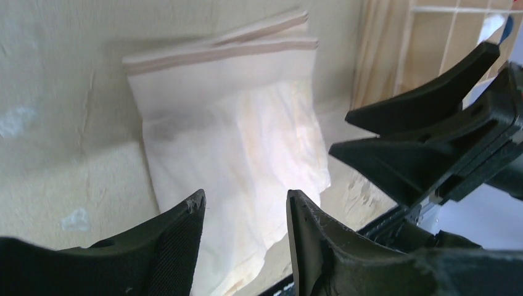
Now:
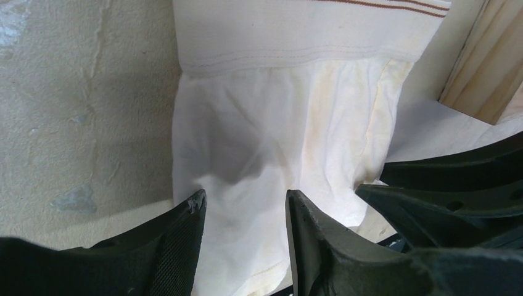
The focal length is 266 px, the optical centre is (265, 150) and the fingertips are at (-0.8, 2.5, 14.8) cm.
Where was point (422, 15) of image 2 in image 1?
[302, 51]
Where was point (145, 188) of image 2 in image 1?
[126, 206]
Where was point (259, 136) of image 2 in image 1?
[208, 152]
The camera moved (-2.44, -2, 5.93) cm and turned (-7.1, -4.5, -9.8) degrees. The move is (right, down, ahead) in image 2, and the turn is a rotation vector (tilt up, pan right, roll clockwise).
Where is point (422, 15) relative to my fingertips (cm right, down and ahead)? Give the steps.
Match in image 1: (302, 51)
Lens distortion: small
Without the rotation = (302, 51) rotated by (7.1, 4.5, 9.8) degrees = (347, 20)
Parallax in x = 347 − 422 = -75 px
Pixels from centre = 347 − 265 = 82 px
Depth = (focal length × move right − pixels from centre × move ahead) / parallax = (266 × (-2.44) − 82 × 5.93) / (-75) = (-649.04 − 486.26) / (-75) = -1135.3 / (-75) = 15.1 cm
Right of the camera ≈ 9.0 cm
Down from the camera ≈ -7.7 cm
Offset = (right, down, depth) − fingertips = (9.0, -7.7, 15.1) − (-0.8, 2.5, 14.8) = (9.8, -10.2, 0.3) cm
Is that point where the fingertips would close? no
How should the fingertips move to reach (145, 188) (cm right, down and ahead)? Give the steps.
Match in image 1: (126, 206)
Lens distortion: small
Without the rotation = (126, 206) rotated by (7.1, 4.5, 9.8) degrees = (149, 150)
Parallax in y = 150 − 188 = -38 px
Pixels from centre = 150 − 150 = 0 px
Depth = (focal length × move down − pixels from centre × move ahead) / parallax = (266 × (-2) − 0 × 5.93) / (-38) = (-532 − 0) / (-38) = -532 / (-38) = 14.0 cm
Right of the camera = (x − centre x) × depth / focal length = (145 − 265) × 14.0 / 266 = -6.3 cm
Down from the camera = (y − centre y) × depth / focal length = (188 − 150) × 14.0 / 266 = 2.0 cm
Offset = (right, down, depth) − fingertips = (-6.3, 2.0, 14.0) − (-0.8, 2.5, 14.8) = (-5.5, -0.5, -0.8) cm
Is that point where the fingertips would close? no
